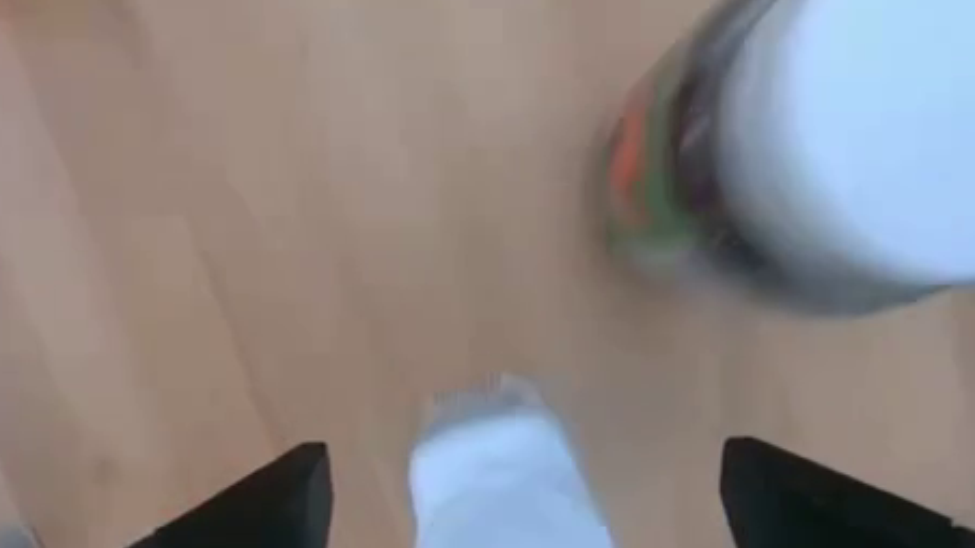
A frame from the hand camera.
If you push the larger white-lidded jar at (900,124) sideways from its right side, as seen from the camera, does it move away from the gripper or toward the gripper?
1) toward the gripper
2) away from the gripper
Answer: 1
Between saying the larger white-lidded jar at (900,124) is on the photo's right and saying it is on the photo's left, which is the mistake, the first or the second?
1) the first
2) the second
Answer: 2
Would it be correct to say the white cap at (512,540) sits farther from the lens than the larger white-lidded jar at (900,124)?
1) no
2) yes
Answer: 2
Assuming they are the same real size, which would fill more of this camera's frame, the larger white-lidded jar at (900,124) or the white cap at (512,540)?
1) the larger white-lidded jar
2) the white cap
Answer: 1
